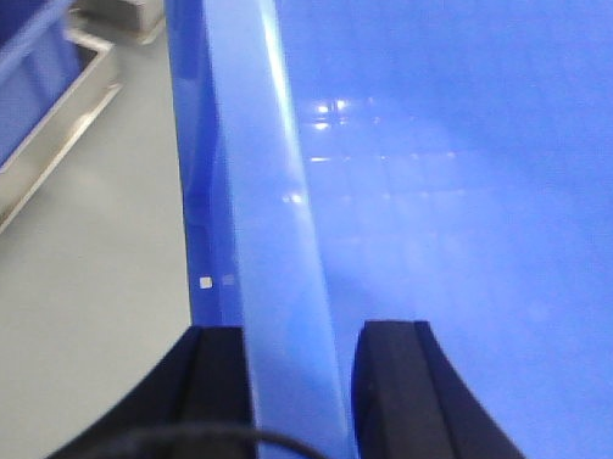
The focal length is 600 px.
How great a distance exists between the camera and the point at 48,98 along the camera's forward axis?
38.44 inches

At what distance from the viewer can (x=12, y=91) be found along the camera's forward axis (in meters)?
0.884

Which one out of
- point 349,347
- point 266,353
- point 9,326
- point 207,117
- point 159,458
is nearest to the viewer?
point 159,458

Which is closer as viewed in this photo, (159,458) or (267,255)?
(159,458)

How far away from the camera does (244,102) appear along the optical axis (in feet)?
0.434

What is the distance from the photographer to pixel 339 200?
29.7 cm

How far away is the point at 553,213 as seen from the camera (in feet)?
1.024

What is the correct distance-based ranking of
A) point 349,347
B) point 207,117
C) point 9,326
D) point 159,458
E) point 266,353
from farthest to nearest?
point 9,326
point 349,347
point 207,117
point 266,353
point 159,458

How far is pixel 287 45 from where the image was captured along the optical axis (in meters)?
0.324

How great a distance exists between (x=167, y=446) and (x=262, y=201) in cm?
5.6

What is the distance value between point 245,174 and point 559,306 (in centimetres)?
22.0

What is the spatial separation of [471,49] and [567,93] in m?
0.061

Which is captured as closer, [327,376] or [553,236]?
[327,376]

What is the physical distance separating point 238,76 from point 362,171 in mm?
172

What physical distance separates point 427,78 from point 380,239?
98mm

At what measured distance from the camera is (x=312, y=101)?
312 millimetres

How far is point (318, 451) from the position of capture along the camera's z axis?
10.1 cm

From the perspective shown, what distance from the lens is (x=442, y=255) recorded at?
291 mm

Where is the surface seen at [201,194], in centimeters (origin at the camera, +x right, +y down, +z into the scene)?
(-3.9, -1.3, 22.6)

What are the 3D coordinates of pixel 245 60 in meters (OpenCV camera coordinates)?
(-0.014, -0.039, 0.137)

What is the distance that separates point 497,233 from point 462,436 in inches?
9.13

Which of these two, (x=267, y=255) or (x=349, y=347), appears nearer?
(x=267, y=255)

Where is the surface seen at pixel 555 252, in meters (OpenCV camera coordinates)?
(0.123, 0.011, 0.304)
